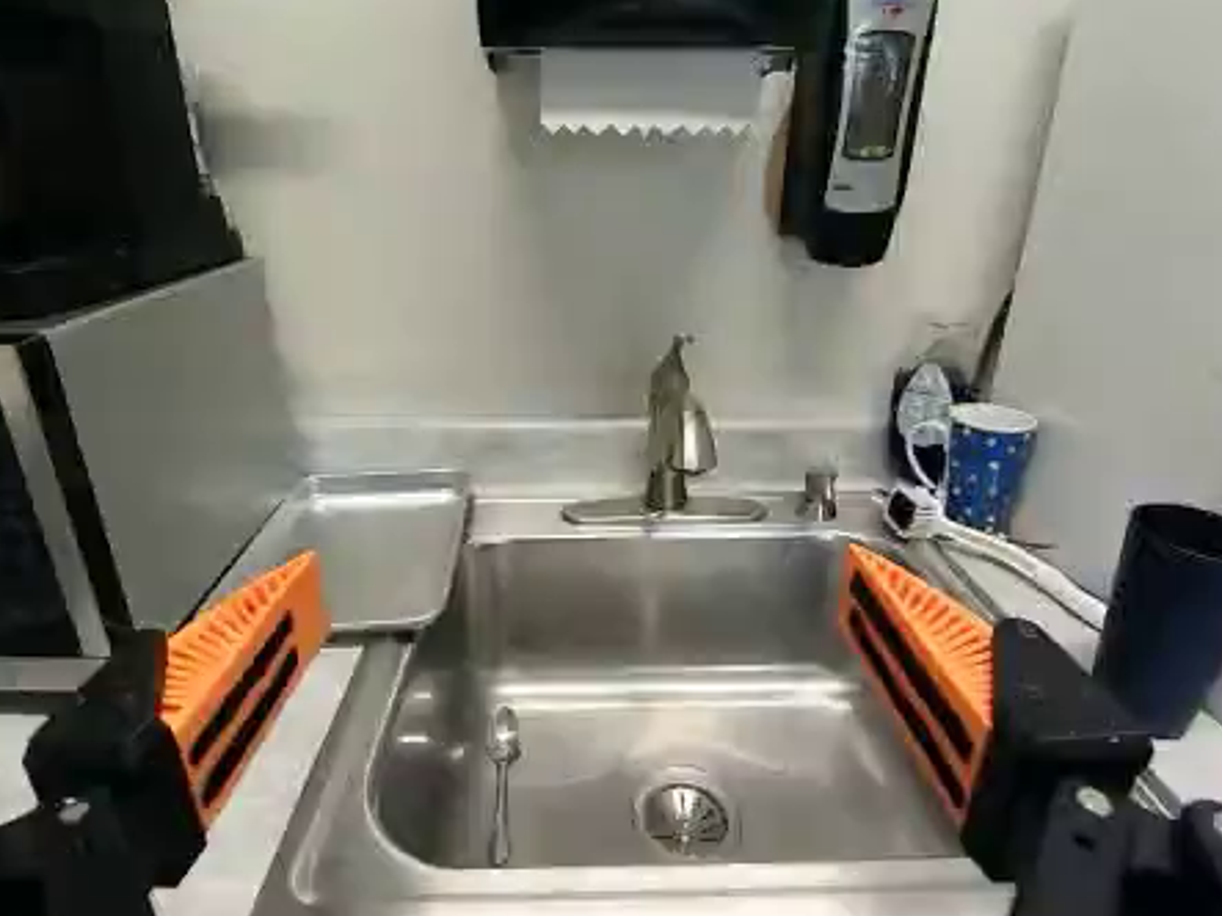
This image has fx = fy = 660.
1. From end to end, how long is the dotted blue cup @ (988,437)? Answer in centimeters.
around 14.3 cm
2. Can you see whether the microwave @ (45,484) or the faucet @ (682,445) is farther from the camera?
the faucet
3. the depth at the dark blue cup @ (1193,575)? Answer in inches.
around 18.0 in
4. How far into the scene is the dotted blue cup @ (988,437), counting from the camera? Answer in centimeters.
around 73.7 cm
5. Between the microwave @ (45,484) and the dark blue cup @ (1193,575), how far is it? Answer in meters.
around 0.811 m
